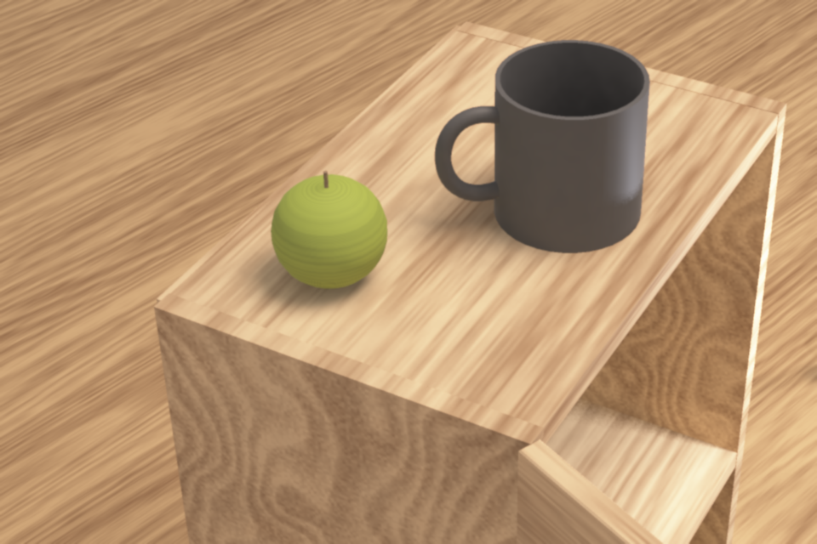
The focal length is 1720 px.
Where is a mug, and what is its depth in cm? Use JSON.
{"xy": [557, 157], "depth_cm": 95.4}
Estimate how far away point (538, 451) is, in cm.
86.1
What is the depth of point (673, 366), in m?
1.270
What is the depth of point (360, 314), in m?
0.953
